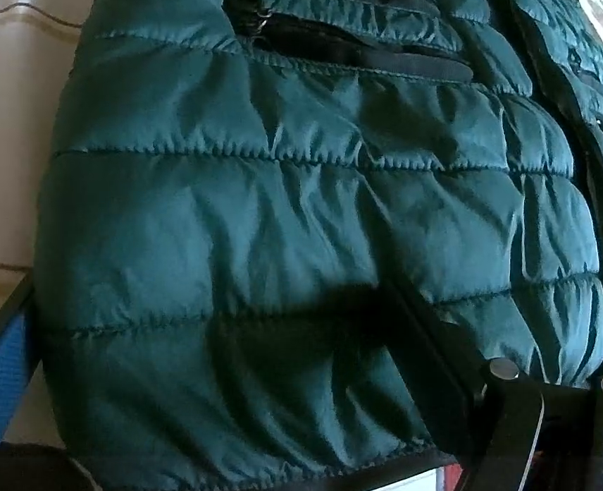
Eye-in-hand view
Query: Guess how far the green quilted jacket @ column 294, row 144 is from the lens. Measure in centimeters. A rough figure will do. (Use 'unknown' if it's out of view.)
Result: around 12 centimetres
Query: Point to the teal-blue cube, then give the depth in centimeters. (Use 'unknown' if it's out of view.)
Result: unknown
